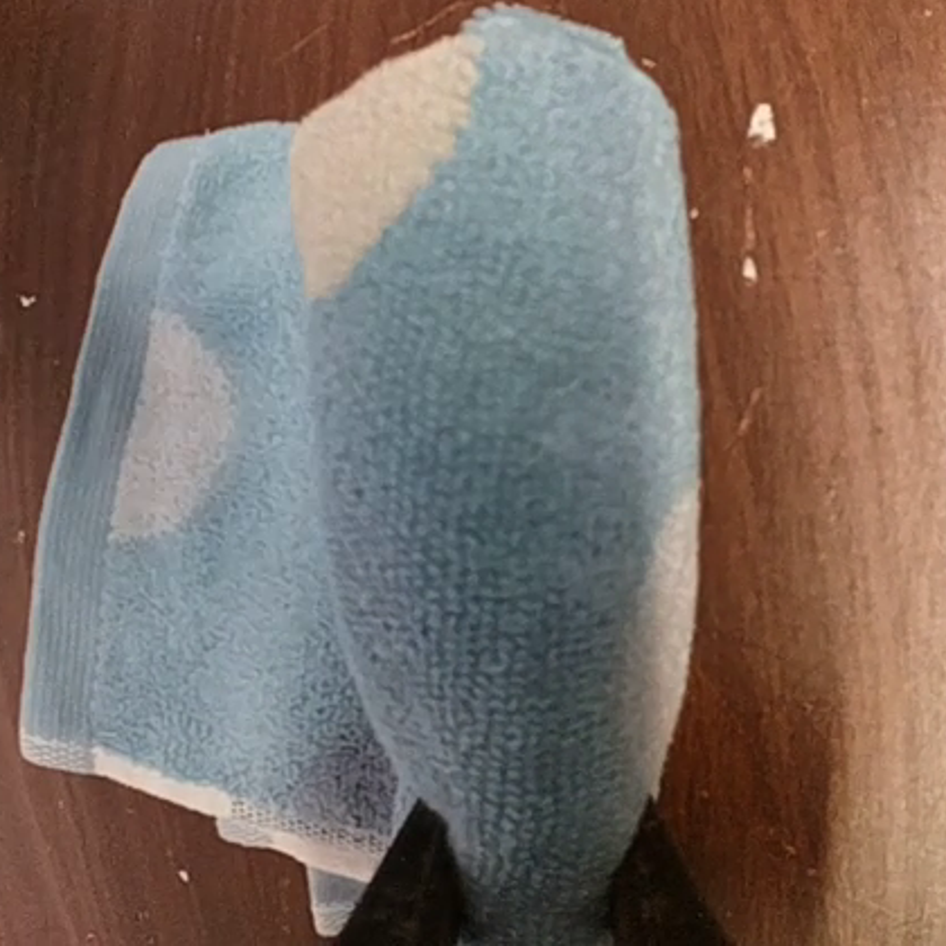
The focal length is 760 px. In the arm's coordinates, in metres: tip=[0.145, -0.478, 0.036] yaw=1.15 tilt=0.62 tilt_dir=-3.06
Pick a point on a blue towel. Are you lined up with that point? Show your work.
Blue towel: pixel (368, 550)
Going straight down, the gripper lands at: (533, 821)
Offset right in the image ≈ -0.007 m
Offset up in the image ≈ 0.038 m
Image right, in the arm's axes = (cos(yaw), sin(yaw)) = (cos(1.15), sin(1.15)) = (0.408, 0.913)
Image up, in the arm's axes = (-sin(yaw), cos(yaw)) = (-0.913, 0.408)
Move = offset right × image right + offset up × image up = -0.007 × (0.408, 0.913) + 0.038 × (-0.913, 0.408) = (-0.038, 0.009) m
Target = tip + move = (0.145, -0.478) + (-0.038, 0.009) = (0.107, -0.469) m
Length of the move = √((-0.038)² + 0.009²) = 0.039 m
Lined up (within 0.02 m)? 0.039 ≥ 0.02, so no
